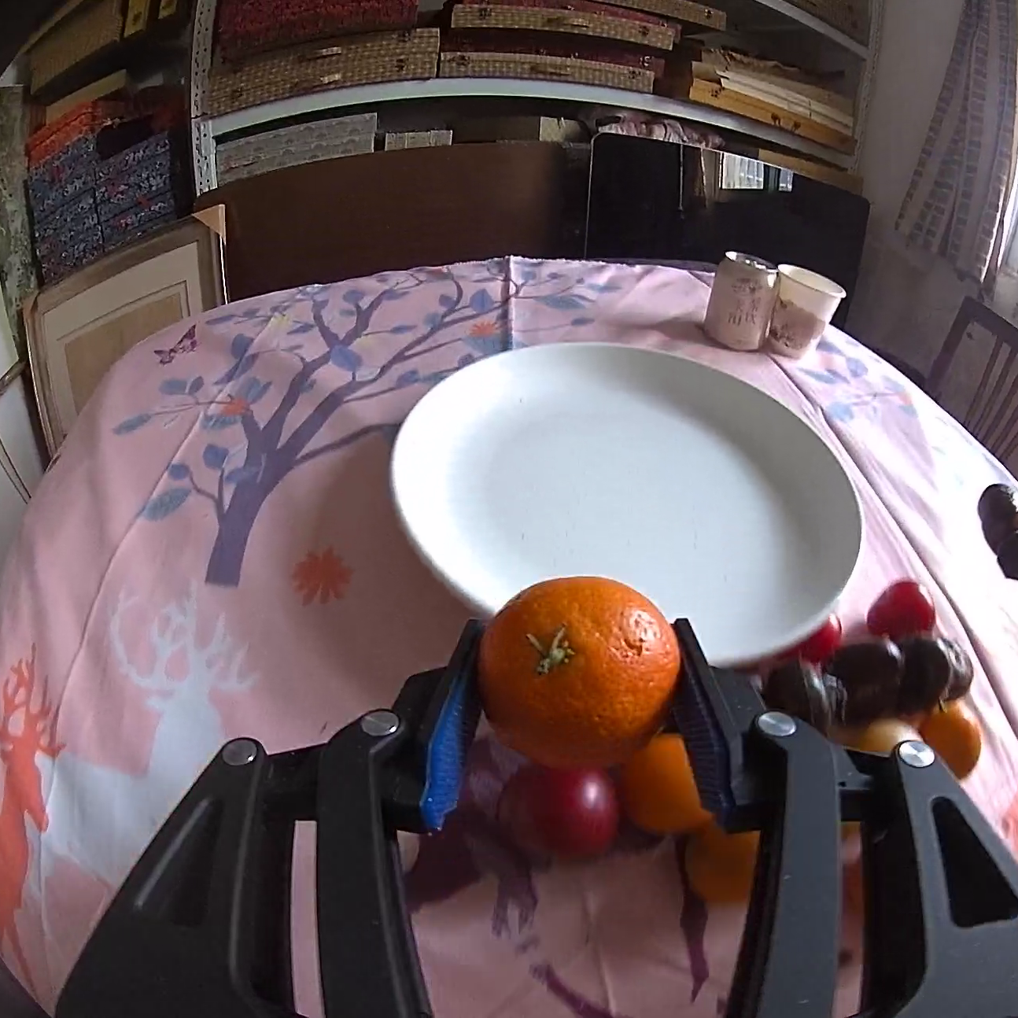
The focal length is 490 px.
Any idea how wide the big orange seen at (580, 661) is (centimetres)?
Somewhere near 4.2 cm.
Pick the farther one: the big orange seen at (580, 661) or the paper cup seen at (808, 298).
The paper cup, I'd say.
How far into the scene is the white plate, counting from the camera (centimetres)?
28.6 cm.
